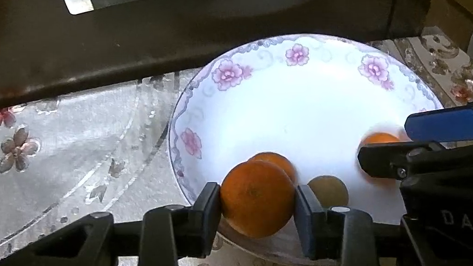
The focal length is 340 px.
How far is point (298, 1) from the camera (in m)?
0.265
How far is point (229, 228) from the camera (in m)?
0.162
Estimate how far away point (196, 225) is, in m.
0.105
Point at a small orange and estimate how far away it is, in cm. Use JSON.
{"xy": [256, 192], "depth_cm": 13.6}
